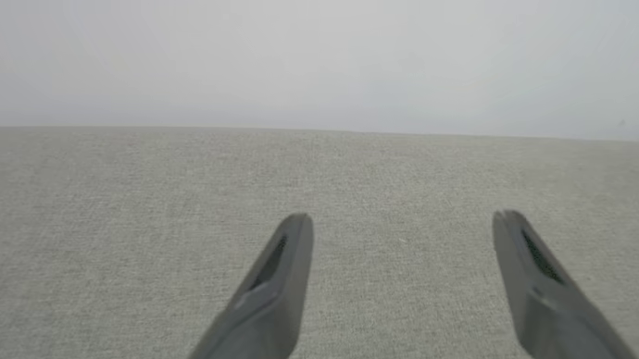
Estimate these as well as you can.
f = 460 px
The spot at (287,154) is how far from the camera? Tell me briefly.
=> The z-distance from the camera to the spot at (287,154) is 0.387 m.
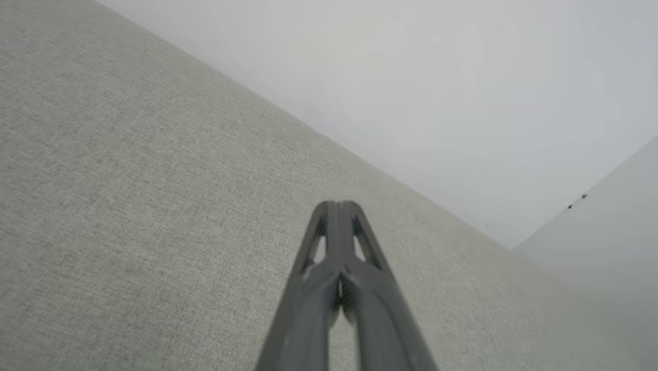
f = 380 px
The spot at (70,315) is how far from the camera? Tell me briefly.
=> The z-distance from the camera to the spot at (70,315) is 0.187 m.
